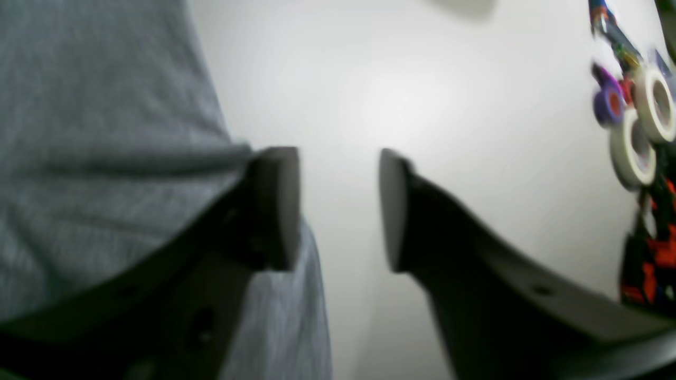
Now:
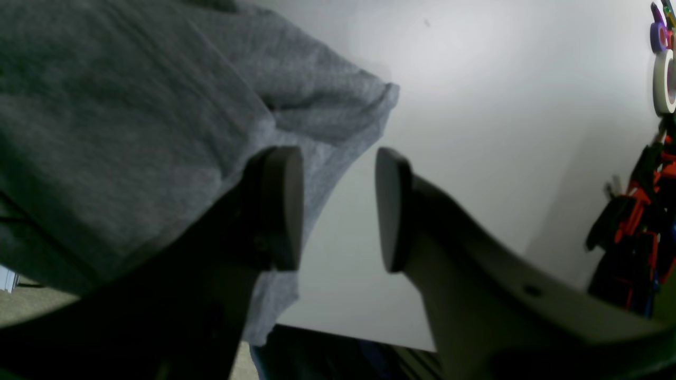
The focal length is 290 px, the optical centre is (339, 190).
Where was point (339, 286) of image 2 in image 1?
out of view
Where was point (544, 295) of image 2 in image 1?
on the gripper
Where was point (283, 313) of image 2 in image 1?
out of view
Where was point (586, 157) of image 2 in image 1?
hidden
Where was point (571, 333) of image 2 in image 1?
on the gripper
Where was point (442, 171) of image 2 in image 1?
out of view
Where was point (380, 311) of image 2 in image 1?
out of view
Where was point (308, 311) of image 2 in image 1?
out of view
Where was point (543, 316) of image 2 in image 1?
on the gripper
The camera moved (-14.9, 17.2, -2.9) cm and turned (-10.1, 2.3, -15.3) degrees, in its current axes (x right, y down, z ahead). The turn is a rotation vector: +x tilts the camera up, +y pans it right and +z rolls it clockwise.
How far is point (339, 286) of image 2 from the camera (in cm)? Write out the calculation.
Match in image 1: out of view, so can't triangulate
Depth ≈ 25.2 cm
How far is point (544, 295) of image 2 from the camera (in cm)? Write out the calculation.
Match in image 1: it moves with the camera, so can't triangulate
Depth ≈ 5.2 cm
